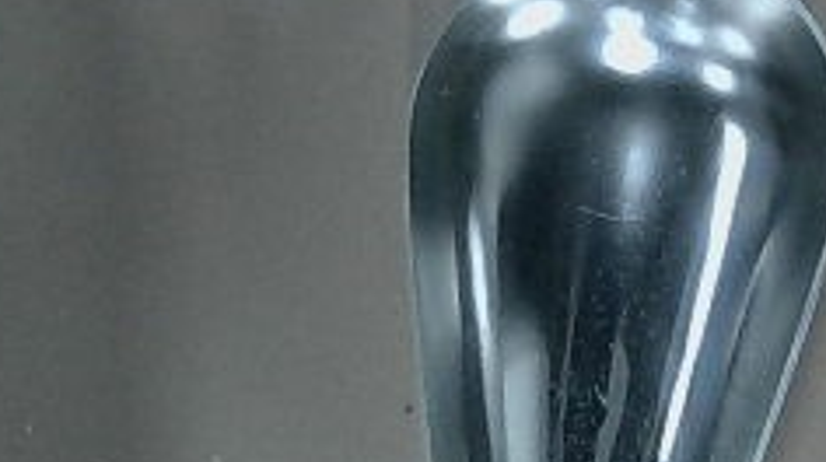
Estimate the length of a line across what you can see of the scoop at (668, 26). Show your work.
Physical span ≈ 7.9 cm
Endpoints: (449, 26), (817, 26)
Apparent span = 817 − 449 = 368 px
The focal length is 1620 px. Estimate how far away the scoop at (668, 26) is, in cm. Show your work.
Depth = focal length × physical span ÷ apparent span = 1620 × 7.9 ÷ 368 = 34.8 cm
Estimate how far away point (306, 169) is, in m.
0.38
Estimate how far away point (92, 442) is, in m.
0.38
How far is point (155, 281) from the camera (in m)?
0.38
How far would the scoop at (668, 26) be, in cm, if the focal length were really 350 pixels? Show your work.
Depth = focal length × physical span ÷ apparent span = 350 × 7.9 ÷ 368 = 7.5 cm
